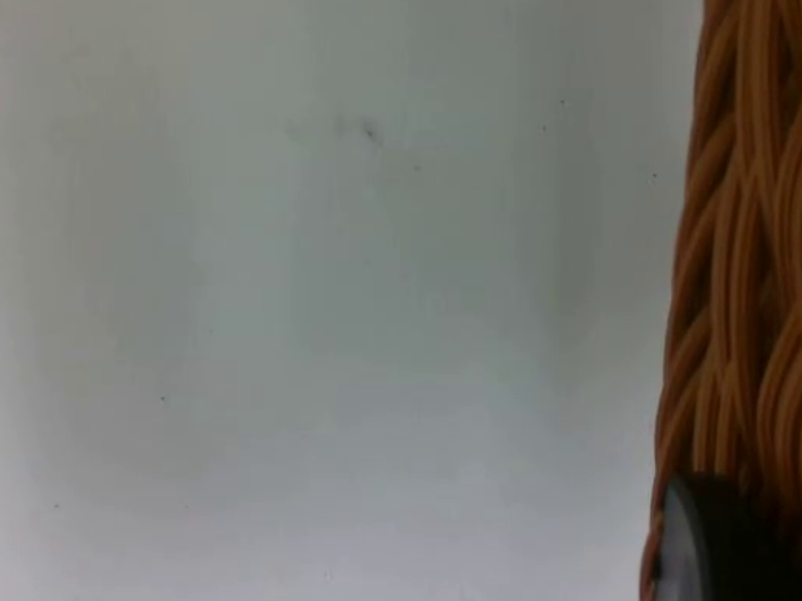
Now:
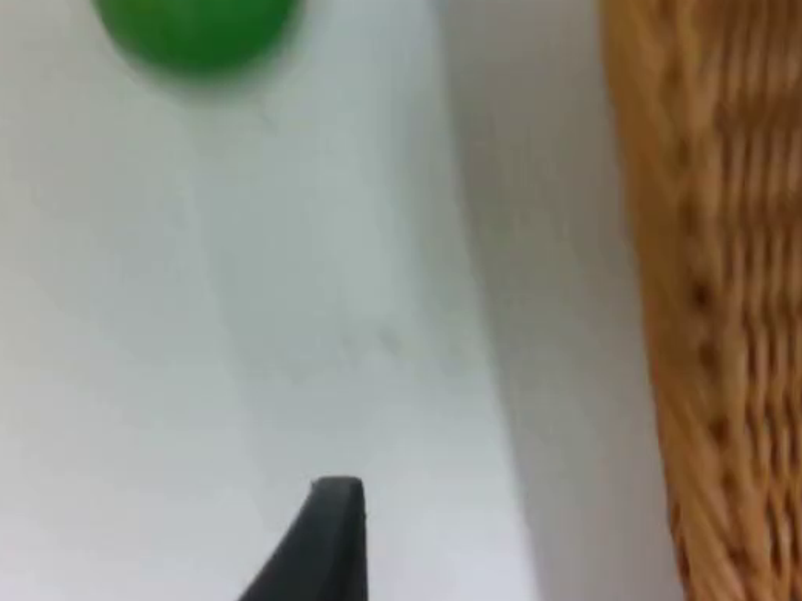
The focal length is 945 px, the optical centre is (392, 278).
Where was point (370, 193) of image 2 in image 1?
[384, 16]
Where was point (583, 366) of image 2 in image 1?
[499, 210]
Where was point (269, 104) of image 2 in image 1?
out of view
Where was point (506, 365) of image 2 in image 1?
[446, 190]
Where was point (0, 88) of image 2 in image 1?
out of view
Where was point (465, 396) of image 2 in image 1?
[410, 204]
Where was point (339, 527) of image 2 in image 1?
on the gripper
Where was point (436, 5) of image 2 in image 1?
out of view
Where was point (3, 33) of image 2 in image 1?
out of view
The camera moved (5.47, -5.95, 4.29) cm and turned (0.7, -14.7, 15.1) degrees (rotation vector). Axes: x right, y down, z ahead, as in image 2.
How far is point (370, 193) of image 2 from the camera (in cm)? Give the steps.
Match in image 1: (384, 16)
Lens distortion: small
With the camera's turn undone = (384, 16) rotated by (-0.7, 14.7, -15.1) degrees = (559, 2)
Disparity in y = 2 - 193 = -191 px
Pixels from centre = 2 - 278 = -276 px
Depth = (focal length · move down - pixels from centre · move ahead) / disparity = (945 · (-5.95) - (-276) · 4.29) / (-191) = (-5622.75 - (-1184.04)) / (-191) = -4438.71 / (-191) = 23.2 cm
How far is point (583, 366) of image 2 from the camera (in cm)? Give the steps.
Match in image 1: (499, 210)
Lens distortion: small
With the camera's turn undone = (499, 210) rotated by (-0.7, 14.7, -15.1) degrees = (733, 157)
Disparity in y = 157 - 366 = -209 px
Pixels from centre = 157 - 278 = -121 px
Depth = (focal length · move down - pixels from centre · move ahead) / disparity = (945 · (-5.95) - (-121) · 4.29) / (-209) = (-5622.75 - (-519.09)) / (-209) = -5103.66 / (-209) = 24.4 cm
